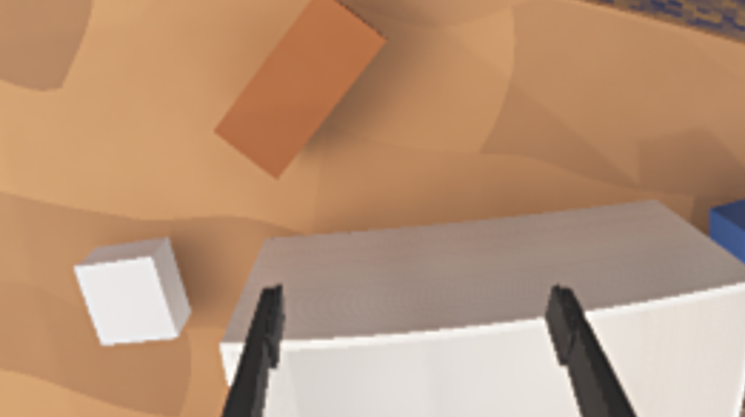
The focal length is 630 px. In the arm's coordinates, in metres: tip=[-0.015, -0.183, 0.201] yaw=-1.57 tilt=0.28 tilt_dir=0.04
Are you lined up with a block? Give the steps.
Block: at (301, 84)
Where the gripper would land: (396, 175)
Gap right in the picture ≈ -0.034 m
Gap up in the picture ≈ 0.039 m
Picture right, in the arm's axes = (cos(yaw), sin(yaw)) = (cos(-1.57), sin(-1.57)) = (0.001, -1.000)
Picture up, in the arm's axes = (-sin(yaw), cos(yaw)) = (1.000, 0.001)
Move = gap right × picture right + gap up × picture up = -0.034 × (0.001, -1.000) + 0.039 × (1.000, 0.001) = (0.039, 0.034) m
New position = tip + move = (-0.015, -0.183) + (0.039, 0.034) = (0.024, -0.149) m
Length of the move = √(0.039² + 0.034²) = 0.052 m
Lined up (within 0.02 m)? 0.052 ≥ 0.02, so no
